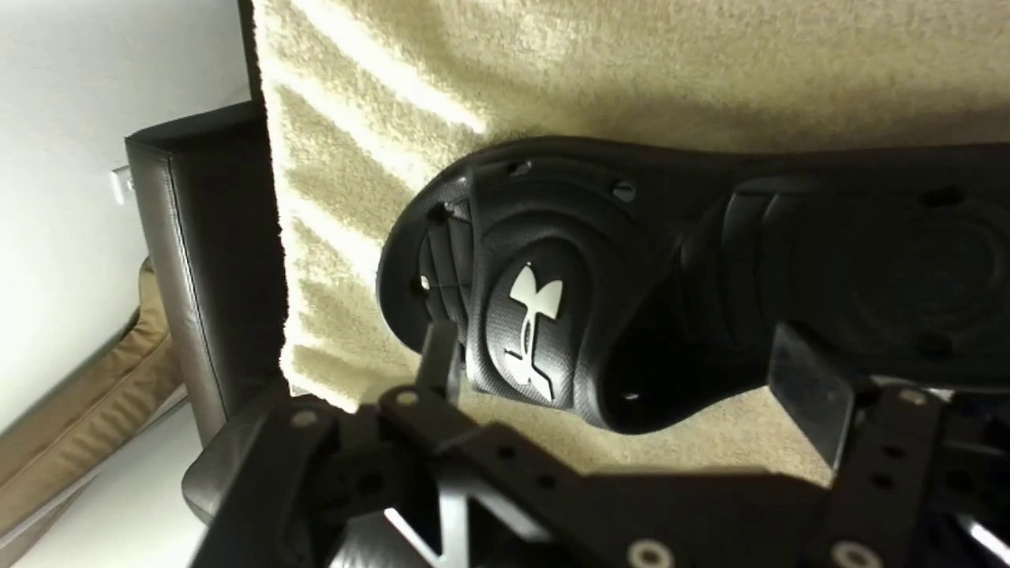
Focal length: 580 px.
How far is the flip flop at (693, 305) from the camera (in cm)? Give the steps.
Real size ≈ 10.0 cm
Edge pixels: (692, 413), (696, 153)
Size in the image = √((696 − 692)² + (413 − 153)²) = 260 px
Distance = focal length × real size ÷ size in the image = 580 × 10.0 ÷ 260 = 22.3 cm
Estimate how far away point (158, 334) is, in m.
1.242
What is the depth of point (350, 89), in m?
0.286
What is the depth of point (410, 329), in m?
0.311
